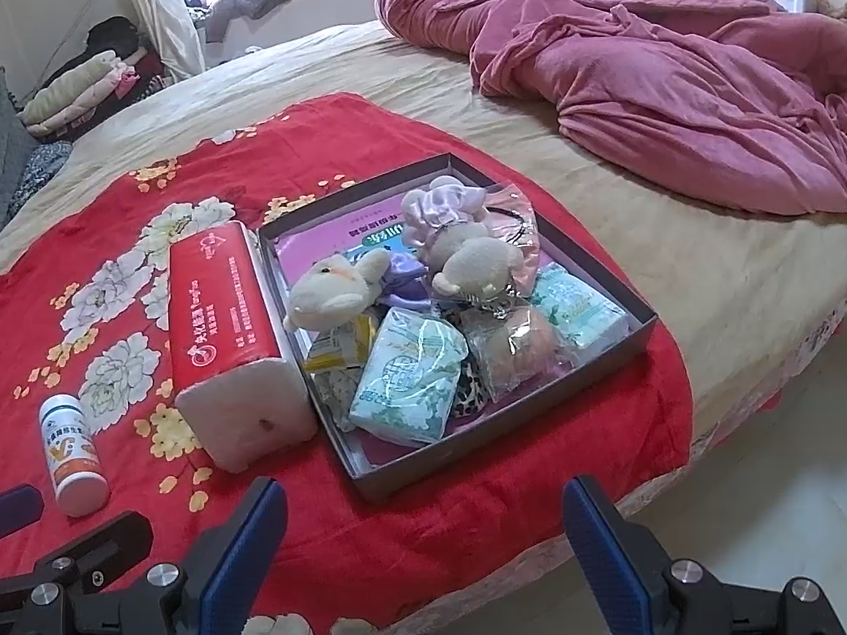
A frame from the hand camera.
<question>Suppose the white pill bottle at (x=72, y=462) is centered in the frame; which way should the camera turn to center the cream plush toy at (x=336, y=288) instead, left or right?
a. right
b. left</question>
<answer>a.</answer>
<question>Is it wrong to say the white pill bottle at (x=72, y=462) isn't to the left of the cream plush toy?
a. no
b. yes</question>
<answer>b.</answer>
